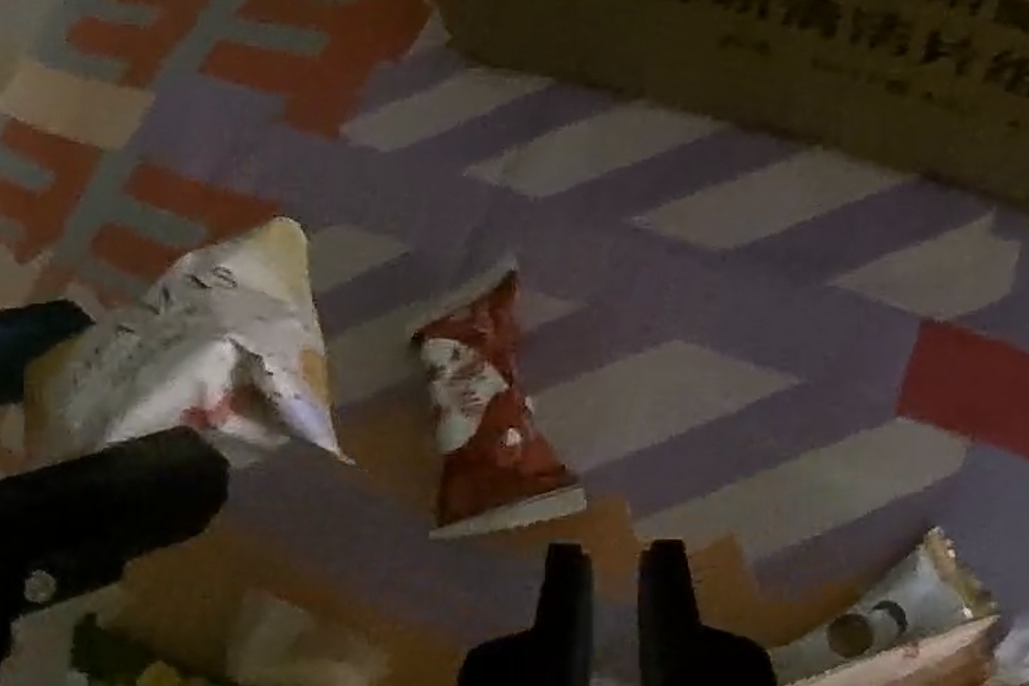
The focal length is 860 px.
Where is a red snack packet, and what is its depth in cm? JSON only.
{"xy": [491, 410], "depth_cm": 18.5}
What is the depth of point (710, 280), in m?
0.208
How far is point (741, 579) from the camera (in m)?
0.182
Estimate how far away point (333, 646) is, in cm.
18.4
